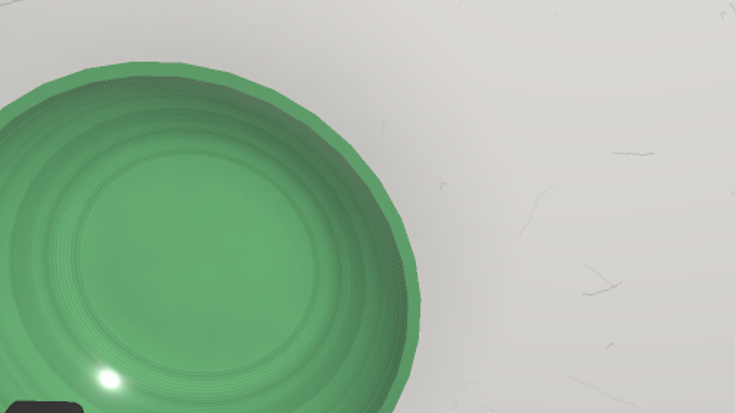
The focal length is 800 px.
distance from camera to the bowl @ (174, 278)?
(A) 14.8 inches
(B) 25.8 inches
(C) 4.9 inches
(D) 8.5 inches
D
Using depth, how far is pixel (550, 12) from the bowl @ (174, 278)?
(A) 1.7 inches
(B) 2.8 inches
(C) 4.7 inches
C
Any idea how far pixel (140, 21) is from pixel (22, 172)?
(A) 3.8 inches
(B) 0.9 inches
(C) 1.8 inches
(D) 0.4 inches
C
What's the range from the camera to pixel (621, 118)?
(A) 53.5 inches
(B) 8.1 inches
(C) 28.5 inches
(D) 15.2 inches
B
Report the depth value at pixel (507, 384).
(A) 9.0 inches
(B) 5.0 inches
A
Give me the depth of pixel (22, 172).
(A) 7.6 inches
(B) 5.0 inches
A
